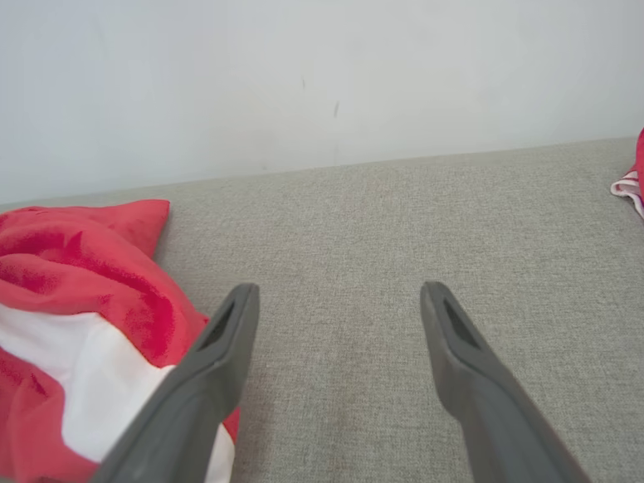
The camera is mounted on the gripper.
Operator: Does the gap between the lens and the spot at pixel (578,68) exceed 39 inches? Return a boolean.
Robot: False
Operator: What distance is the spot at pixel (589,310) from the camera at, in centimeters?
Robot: 18.5 centimeters.
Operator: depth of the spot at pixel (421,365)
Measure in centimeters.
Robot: 18.2 centimeters.
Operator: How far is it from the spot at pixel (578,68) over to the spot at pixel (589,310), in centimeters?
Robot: 32.9 centimeters.
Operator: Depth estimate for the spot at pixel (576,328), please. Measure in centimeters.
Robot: 18.0 centimeters.
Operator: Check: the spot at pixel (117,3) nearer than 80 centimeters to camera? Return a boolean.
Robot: True
